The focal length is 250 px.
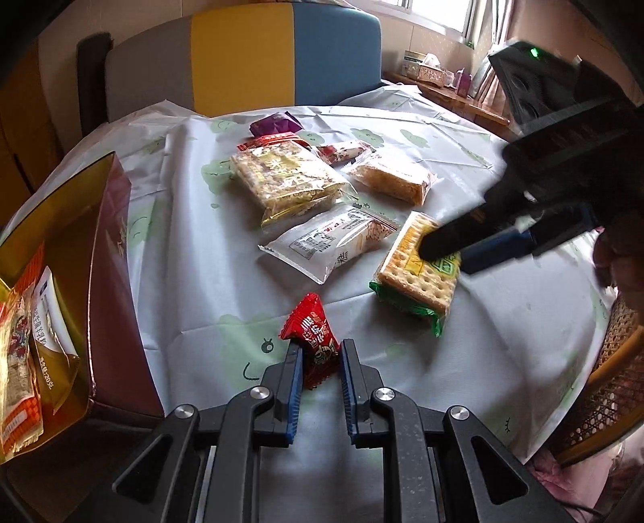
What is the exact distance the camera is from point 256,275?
0.152 m

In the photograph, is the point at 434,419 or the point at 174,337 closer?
the point at 434,419

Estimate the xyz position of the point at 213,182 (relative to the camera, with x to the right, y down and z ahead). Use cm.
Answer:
(-10.0, -9.2, 20.5)

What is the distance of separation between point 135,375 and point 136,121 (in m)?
0.554

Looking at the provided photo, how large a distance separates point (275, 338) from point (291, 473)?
7.2 cm

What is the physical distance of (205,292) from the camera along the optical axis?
13.7cm

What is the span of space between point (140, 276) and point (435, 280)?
0.203m

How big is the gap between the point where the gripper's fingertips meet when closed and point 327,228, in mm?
78

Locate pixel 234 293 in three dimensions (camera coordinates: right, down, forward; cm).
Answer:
(-5.1, 0.7, 14.1)

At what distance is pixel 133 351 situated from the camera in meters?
0.101

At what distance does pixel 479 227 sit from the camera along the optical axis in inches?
3.57

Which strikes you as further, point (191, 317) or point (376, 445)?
point (191, 317)

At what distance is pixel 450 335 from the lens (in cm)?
14.0

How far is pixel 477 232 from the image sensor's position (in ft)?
0.305

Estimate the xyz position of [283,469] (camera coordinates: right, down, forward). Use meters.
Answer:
(-0.017, 0.090, 0.092)

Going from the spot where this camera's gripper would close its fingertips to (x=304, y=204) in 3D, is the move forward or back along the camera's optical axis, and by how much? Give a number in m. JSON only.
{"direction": "forward", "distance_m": 0.045}

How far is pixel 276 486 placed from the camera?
0.086 meters

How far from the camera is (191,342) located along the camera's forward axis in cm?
11.9

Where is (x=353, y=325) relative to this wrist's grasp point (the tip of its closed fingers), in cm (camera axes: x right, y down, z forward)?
(1.9, -1.0, 0.8)

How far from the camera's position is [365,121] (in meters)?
0.354

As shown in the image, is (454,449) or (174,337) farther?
(174,337)

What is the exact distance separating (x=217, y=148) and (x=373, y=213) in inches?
8.12

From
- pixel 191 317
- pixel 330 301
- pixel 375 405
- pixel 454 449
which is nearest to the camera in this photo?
pixel 454 449

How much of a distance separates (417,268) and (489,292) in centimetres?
8.0

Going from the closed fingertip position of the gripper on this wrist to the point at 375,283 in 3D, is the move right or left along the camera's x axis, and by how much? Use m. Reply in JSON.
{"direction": "right", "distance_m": 0.032}

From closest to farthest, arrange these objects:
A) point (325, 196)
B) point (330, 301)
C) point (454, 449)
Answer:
point (454, 449), point (330, 301), point (325, 196)

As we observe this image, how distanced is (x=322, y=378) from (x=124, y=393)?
9.5cm
